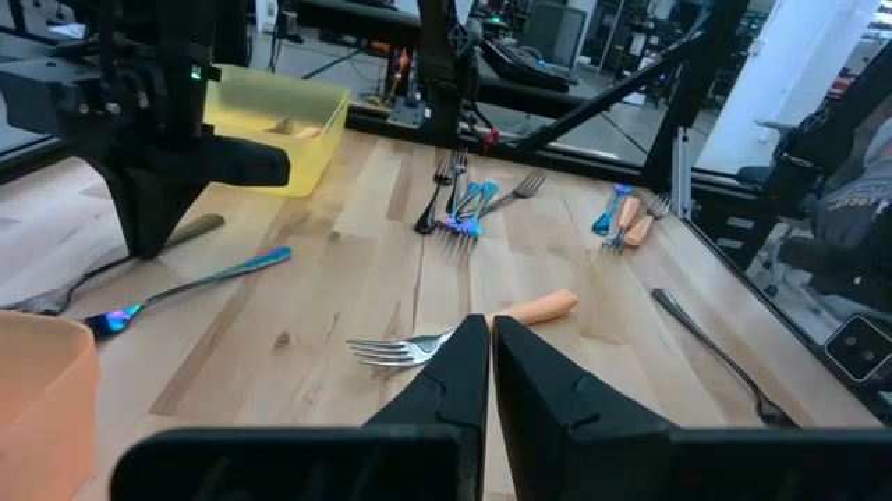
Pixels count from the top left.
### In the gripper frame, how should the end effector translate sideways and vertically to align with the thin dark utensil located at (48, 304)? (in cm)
left 26, down 7

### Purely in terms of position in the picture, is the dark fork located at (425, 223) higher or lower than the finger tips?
Higher

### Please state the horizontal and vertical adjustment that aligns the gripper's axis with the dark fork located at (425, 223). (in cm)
left 4, down 8

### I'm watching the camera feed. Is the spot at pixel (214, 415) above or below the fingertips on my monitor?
Below

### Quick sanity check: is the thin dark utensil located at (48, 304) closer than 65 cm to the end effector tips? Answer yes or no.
Yes

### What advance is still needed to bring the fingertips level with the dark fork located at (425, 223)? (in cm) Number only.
36

